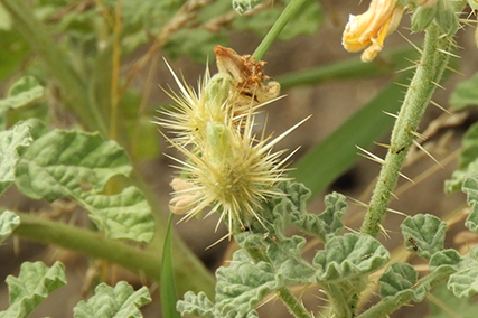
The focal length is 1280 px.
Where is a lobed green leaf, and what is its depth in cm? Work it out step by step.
Pixel: (85, 180)
Edges: (31, 145), (152, 224)
Size in the image = √((152 - 31)² + (224 - 145)²) = 145 px
Physical size ≈ 3.1 cm
Distance from the camera = focal length · physical size / size in the image = 1280 · 3.1 / 145 = 27.4 cm
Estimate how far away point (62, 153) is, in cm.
27.2
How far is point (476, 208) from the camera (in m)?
0.233
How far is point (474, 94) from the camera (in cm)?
31.7
